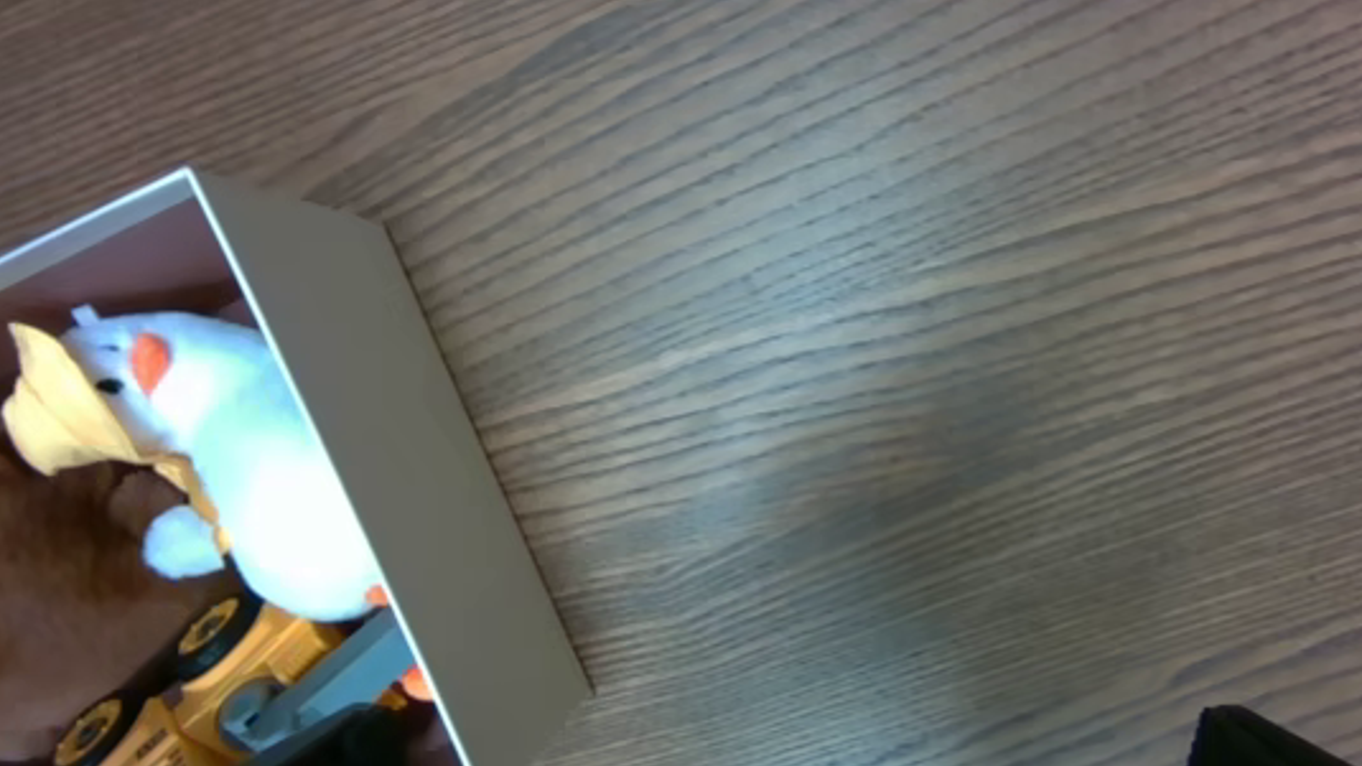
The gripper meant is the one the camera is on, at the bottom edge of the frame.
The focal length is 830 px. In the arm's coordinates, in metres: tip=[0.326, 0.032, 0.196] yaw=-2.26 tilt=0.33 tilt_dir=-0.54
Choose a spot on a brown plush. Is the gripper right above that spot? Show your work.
Brown plush: pixel (80, 612)
Where the gripper would land: (814, 490)
Gap right in the image ≈ -0.225 m
Gap up in the image ≈ -0.032 m
Image right, in the arm's axes = (cos(yaw), sin(yaw)) = (cos(-2.26), sin(-2.26)) = (-0.636, -0.772)
Image up, in the arm's axes = (-sin(yaw), cos(yaw)) = (0.772, -0.636)
Move = gap right * image right + gap up * image up = -0.225 * (-0.636, -0.772) + (-0.032) * (0.772, -0.636) = (0.118, 0.194) m
Goal = tip + move = (0.326, 0.032) + (0.118, 0.194) = (0.444, 0.226) m
Length of the move = sqrt(0.118^2 + 0.194^2) = 0.227 m
Lined up (within 0.02 m)? 0.227 >= 0.02, so no
